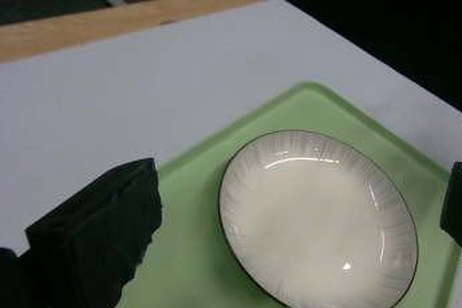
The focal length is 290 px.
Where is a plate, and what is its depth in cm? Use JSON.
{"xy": [316, 224], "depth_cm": 27.4}
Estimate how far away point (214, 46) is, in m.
0.424
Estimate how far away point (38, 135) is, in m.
0.257
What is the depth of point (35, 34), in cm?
36.0
